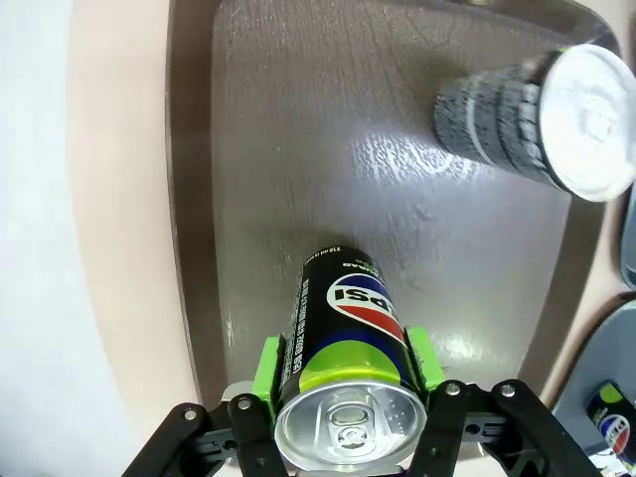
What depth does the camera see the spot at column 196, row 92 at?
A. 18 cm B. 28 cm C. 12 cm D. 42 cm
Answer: A
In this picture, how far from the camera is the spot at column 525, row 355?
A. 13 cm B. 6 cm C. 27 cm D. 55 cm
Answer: C
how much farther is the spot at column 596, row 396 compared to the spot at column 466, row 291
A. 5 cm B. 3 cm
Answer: A
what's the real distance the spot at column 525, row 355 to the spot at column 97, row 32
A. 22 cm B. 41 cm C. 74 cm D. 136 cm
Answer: B
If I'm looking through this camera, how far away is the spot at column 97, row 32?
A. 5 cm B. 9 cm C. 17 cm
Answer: C
